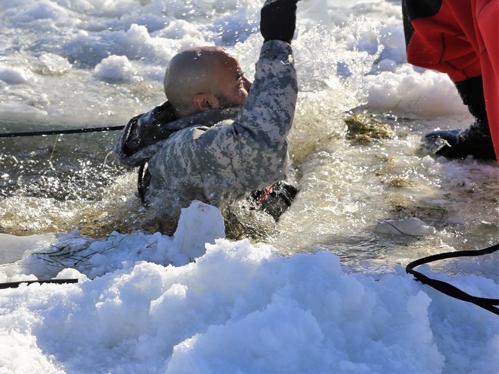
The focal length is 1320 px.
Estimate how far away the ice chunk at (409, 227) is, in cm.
512.9
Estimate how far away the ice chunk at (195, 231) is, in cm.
442.6
